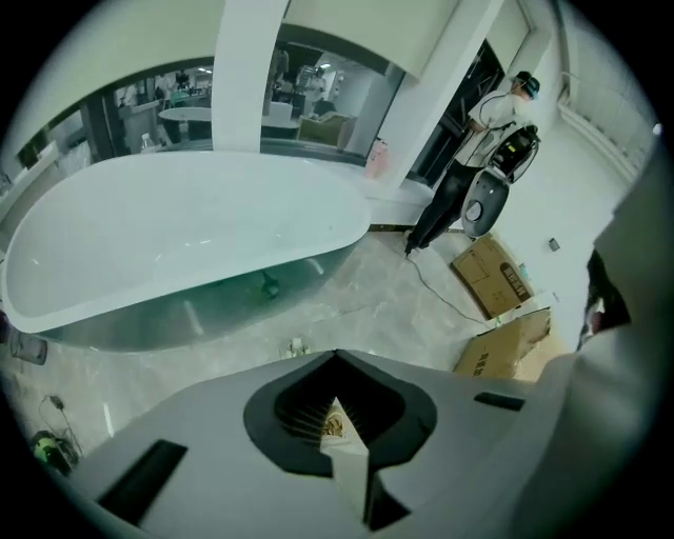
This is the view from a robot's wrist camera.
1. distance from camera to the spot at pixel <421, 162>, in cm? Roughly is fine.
It's about 135cm away.
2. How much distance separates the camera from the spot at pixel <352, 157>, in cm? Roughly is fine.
Looks like 102cm.
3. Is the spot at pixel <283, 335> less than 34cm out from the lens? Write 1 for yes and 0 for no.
0
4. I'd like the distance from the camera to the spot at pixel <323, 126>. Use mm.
I'd say 826mm.
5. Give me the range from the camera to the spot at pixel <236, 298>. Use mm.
The depth is 330mm.
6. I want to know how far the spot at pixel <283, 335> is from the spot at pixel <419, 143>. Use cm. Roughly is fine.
roughly 131cm
